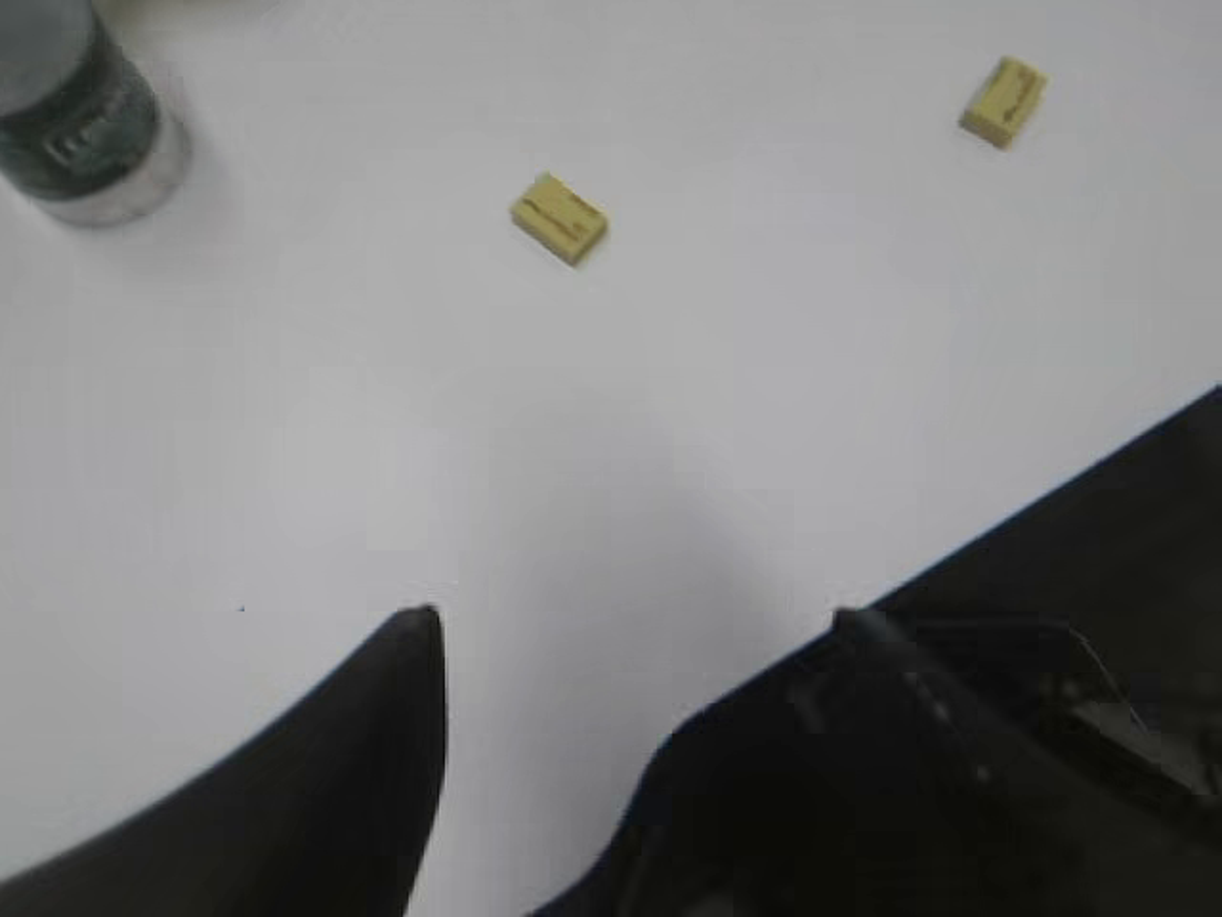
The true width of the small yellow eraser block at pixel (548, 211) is 3.1 cm.
